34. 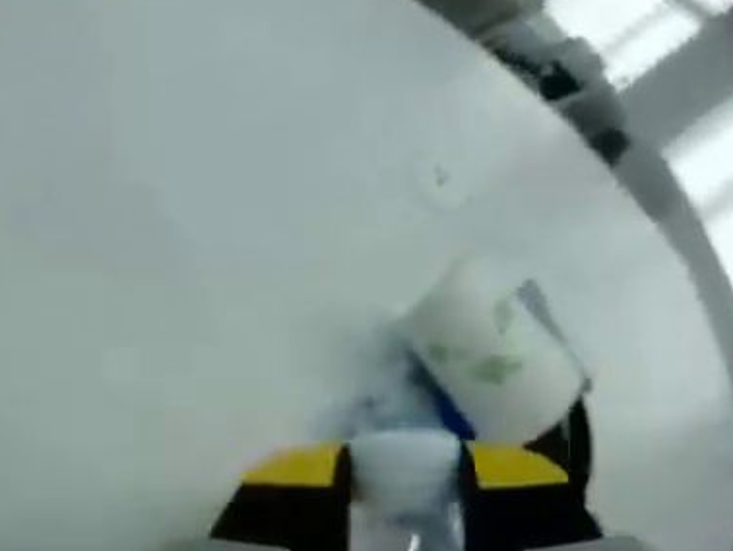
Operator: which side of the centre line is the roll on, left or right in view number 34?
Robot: right
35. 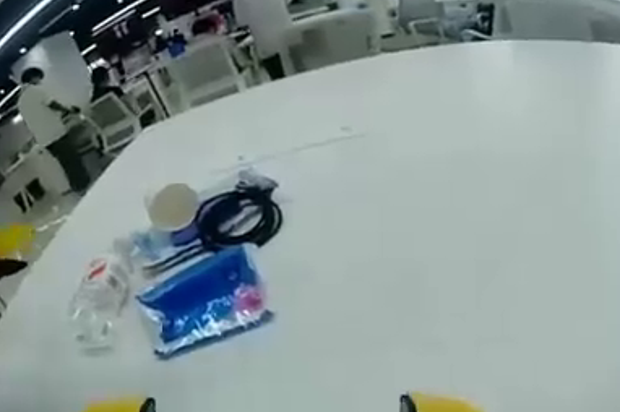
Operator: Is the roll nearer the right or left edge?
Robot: left
